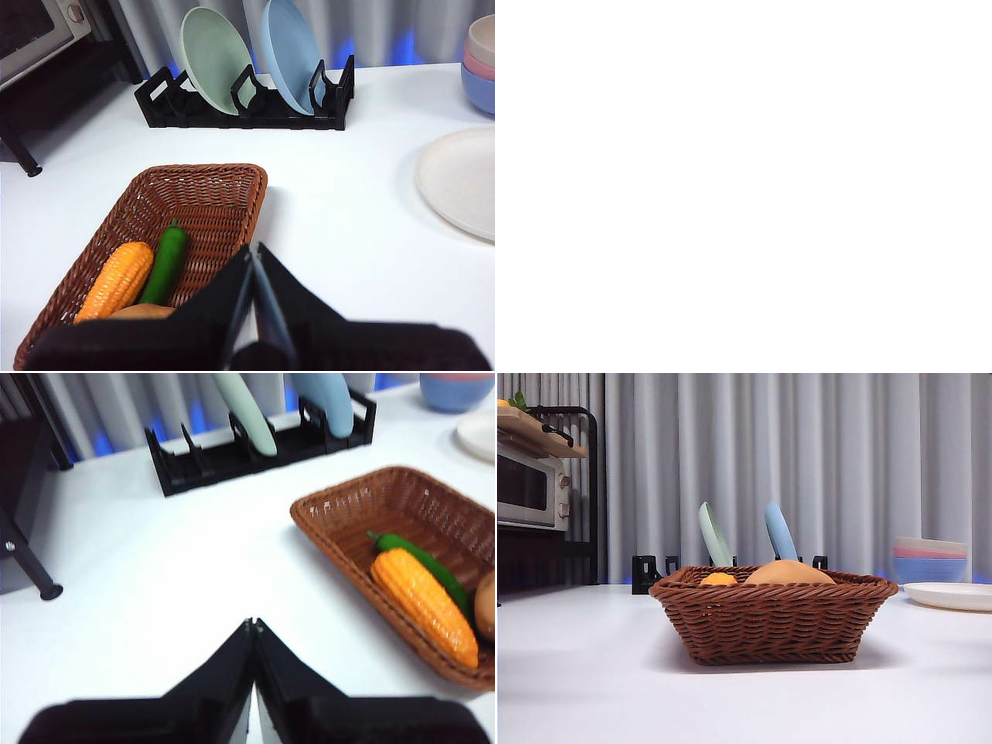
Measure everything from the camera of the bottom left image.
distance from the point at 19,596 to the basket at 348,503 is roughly 459 millimetres
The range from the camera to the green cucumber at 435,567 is 382 millimetres.
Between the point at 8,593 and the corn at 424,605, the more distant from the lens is the point at 8,593.
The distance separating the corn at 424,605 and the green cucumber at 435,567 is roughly 75 millimetres.
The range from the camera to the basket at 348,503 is 485 millimetres.
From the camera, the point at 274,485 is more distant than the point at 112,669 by 234 millimetres.
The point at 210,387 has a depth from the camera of 749 millimetres.
